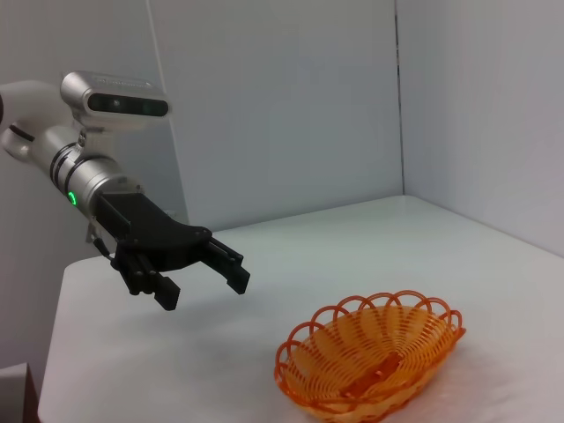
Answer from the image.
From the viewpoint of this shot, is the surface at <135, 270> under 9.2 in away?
no
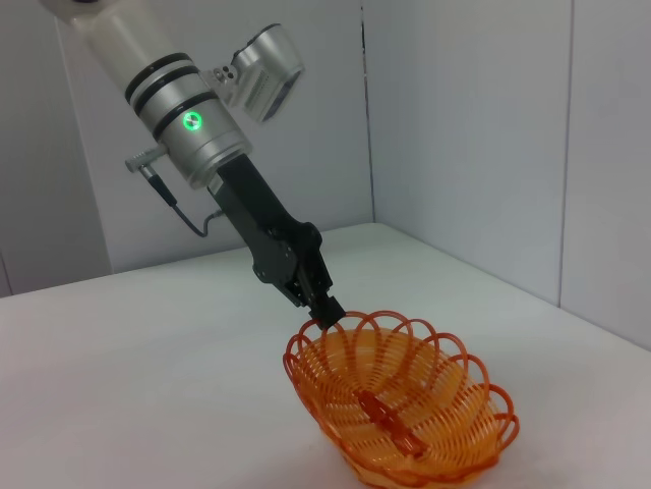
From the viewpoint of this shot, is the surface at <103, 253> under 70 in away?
yes
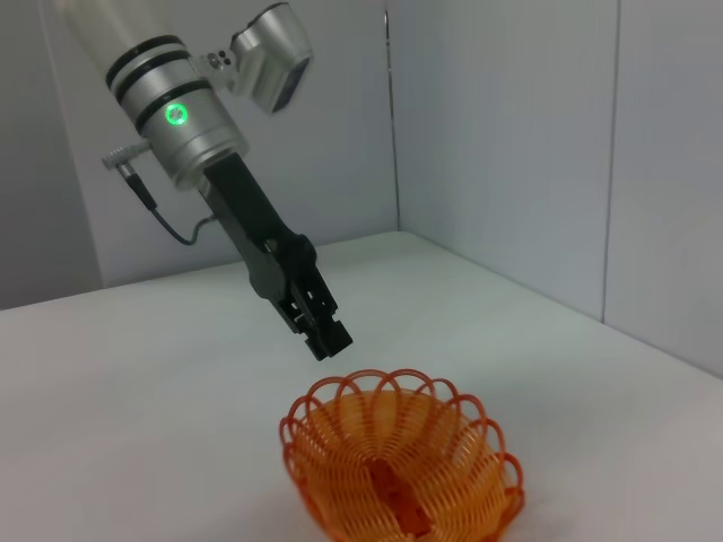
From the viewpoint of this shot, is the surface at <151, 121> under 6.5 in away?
no
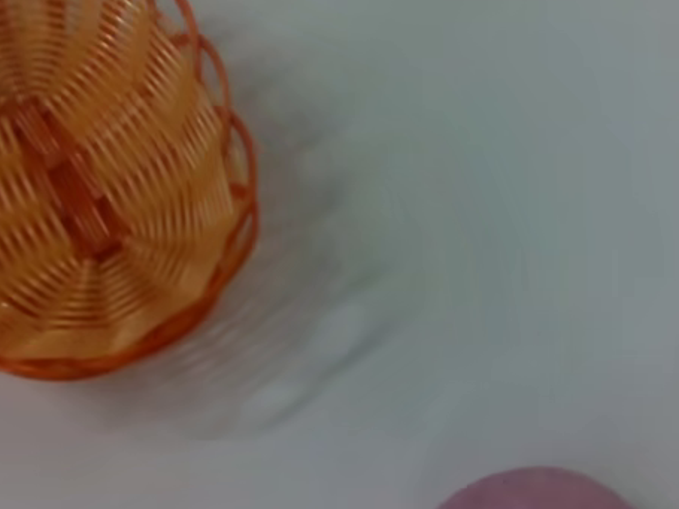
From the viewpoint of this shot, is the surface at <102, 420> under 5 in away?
no
